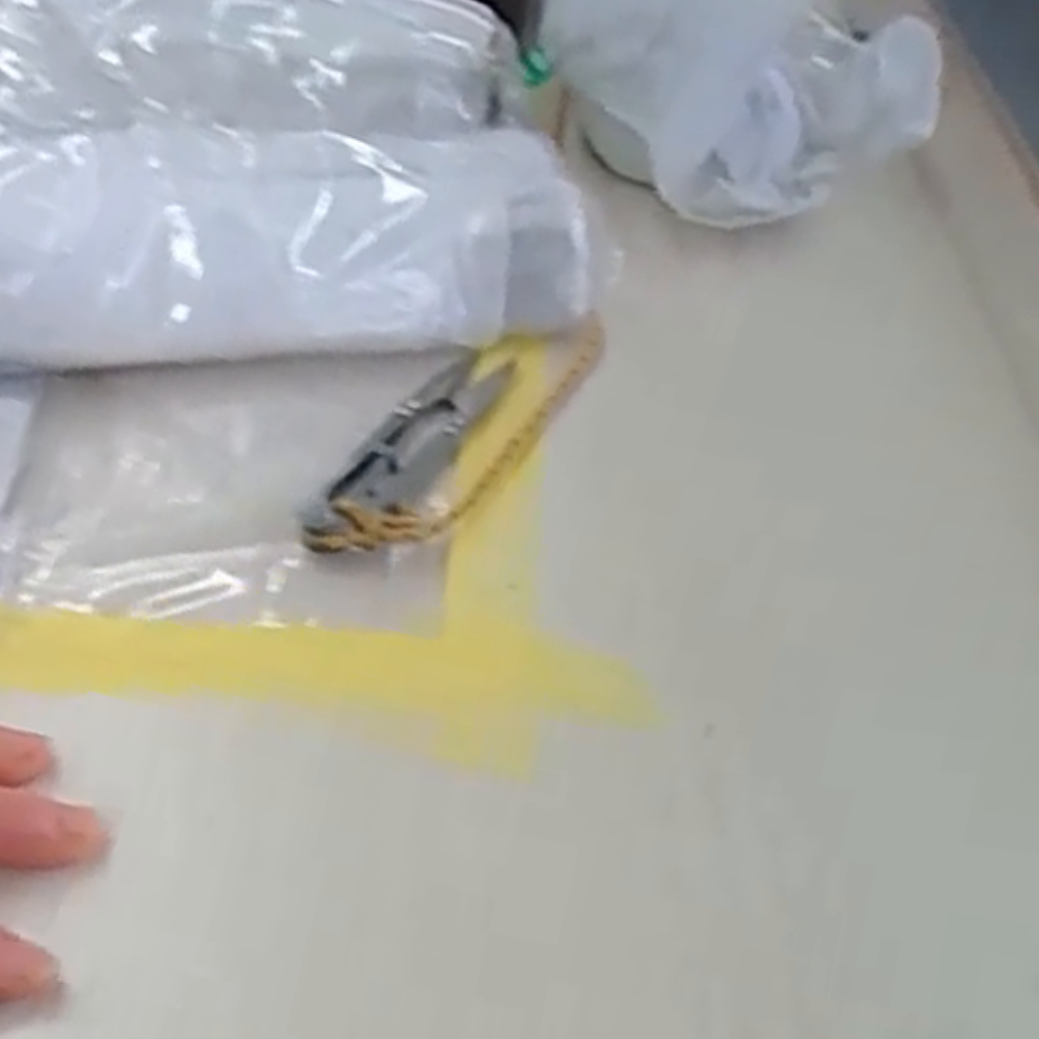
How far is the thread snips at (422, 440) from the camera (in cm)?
37.1
